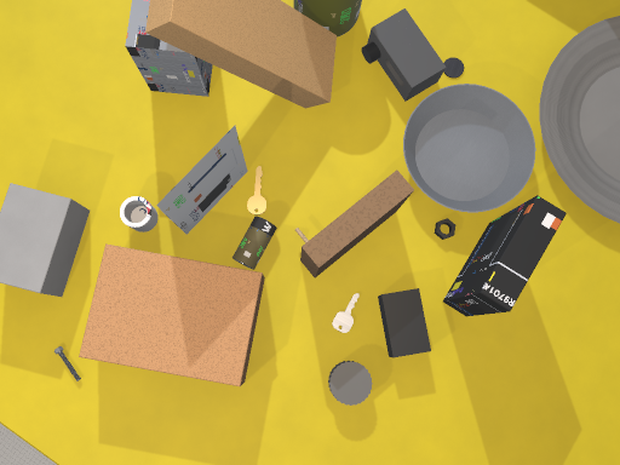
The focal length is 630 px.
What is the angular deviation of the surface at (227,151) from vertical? About 0 deg.
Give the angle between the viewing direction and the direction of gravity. About 9 deg.
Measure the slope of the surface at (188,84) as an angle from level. About 90 deg.
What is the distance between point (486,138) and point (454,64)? About 9.1cm.
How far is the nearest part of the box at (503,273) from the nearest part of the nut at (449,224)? About 2.6cm.
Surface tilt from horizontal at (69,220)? About 89 deg.
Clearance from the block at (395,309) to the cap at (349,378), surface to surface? About 2.7cm.
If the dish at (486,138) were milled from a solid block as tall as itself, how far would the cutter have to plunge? About 2.8cm.
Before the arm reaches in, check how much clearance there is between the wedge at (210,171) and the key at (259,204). About 0.9cm.
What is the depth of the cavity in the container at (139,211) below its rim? About 2.6cm.
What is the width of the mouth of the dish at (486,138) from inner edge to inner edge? About 13.6cm.
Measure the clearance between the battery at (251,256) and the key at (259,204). About 0.6cm.
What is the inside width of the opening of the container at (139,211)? About 2.3cm.
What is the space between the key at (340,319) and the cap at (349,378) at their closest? About 2.8cm.
